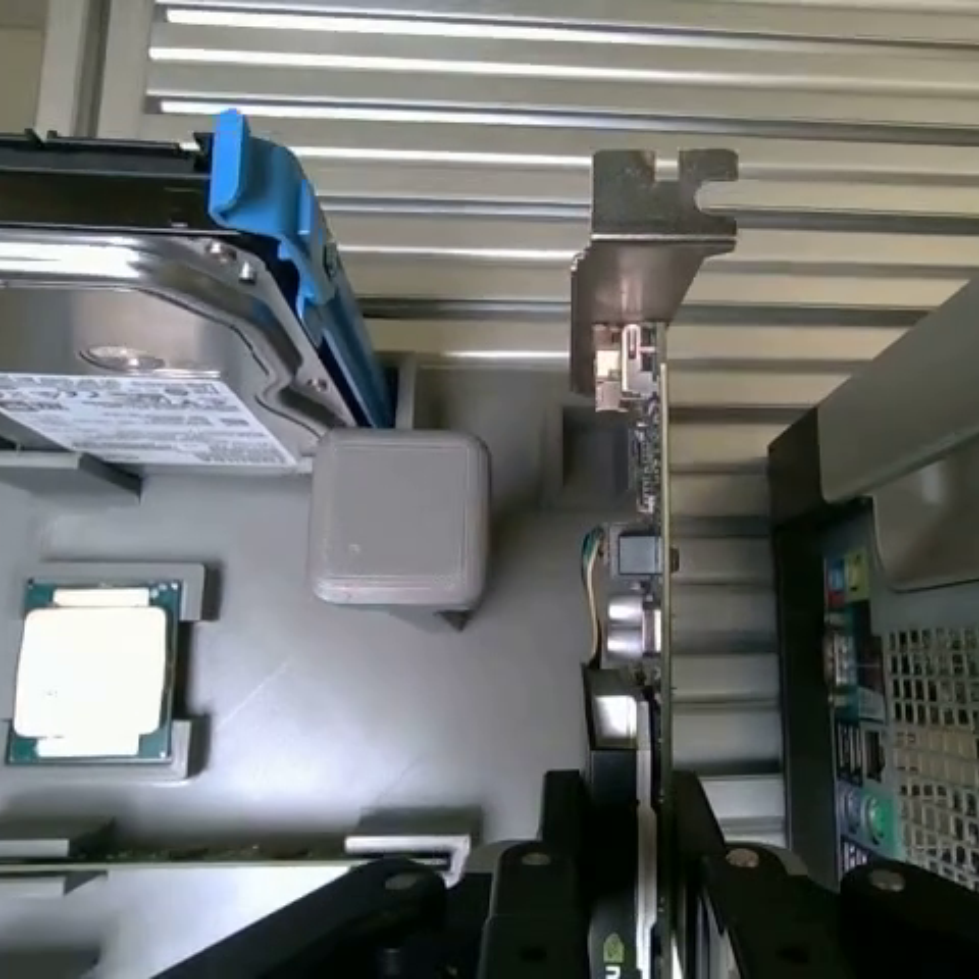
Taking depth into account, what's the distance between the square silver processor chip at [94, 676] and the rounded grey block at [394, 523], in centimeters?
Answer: Around 16.5 cm, point to point.
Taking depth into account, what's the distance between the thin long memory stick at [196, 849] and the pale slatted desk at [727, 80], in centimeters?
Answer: Around 33.6 cm, point to point.
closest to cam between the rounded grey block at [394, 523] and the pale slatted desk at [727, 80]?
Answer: The rounded grey block is nearer.
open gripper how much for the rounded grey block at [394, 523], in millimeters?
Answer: That'd be about 29 mm.
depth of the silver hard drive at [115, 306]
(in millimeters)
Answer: 139 mm or so.
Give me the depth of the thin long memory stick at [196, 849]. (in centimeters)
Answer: The thin long memory stick at [196, 849] sits about 24.3 cm away.
